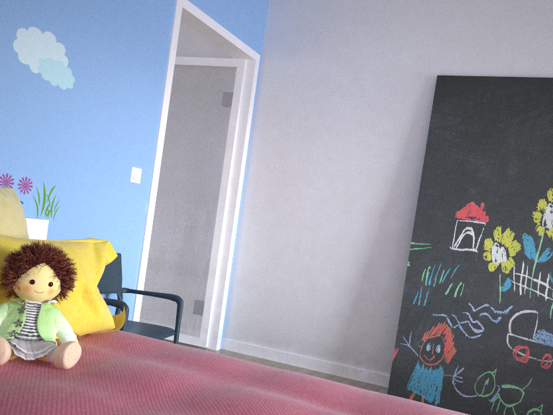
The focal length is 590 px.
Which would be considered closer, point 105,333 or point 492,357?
point 105,333

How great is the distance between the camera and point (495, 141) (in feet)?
11.5

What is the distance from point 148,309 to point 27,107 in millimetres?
2174

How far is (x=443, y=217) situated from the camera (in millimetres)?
3534

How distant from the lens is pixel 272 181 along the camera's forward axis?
417 centimetres

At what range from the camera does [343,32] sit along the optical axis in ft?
13.3

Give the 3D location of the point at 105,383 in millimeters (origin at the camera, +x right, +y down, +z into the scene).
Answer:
(-418, 431, 1437)

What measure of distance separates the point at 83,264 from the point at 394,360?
7.17 feet

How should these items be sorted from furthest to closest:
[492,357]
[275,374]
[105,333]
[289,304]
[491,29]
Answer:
[289,304] > [491,29] > [492,357] > [105,333] > [275,374]

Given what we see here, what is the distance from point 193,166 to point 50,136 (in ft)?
5.66

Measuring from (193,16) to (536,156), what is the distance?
2172 mm

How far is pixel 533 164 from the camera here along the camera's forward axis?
11.1 ft

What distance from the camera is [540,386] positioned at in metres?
3.14

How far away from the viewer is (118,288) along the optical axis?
301cm

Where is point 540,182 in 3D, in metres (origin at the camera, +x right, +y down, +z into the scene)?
(1.53, -0.14, 3.35)

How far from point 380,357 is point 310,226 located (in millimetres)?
991

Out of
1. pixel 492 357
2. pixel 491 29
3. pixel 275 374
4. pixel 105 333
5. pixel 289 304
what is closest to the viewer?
pixel 275 374

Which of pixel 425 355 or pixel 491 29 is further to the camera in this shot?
pixel 491 29

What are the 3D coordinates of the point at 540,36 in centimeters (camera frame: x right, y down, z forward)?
(159, -103, 352)

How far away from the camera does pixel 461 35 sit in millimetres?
3719

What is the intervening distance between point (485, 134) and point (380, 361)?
5.14 feet

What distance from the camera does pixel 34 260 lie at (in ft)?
5.18

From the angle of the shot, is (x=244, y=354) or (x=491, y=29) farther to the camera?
(x=244, y=354)
